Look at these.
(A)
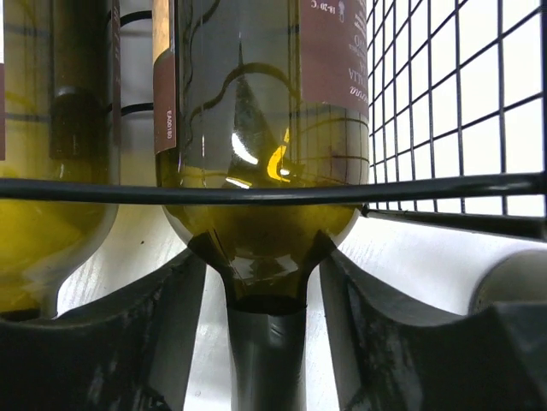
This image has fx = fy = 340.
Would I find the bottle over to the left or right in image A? Left.
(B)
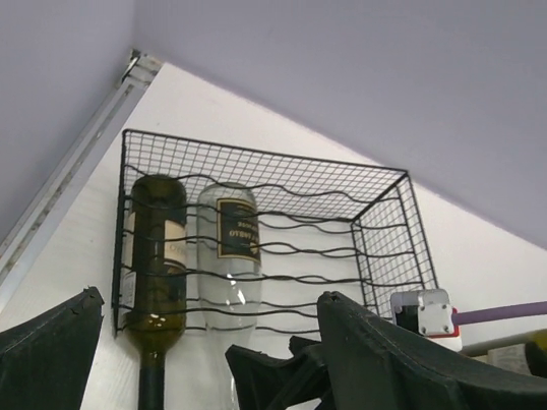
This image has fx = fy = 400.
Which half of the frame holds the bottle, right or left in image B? Left.
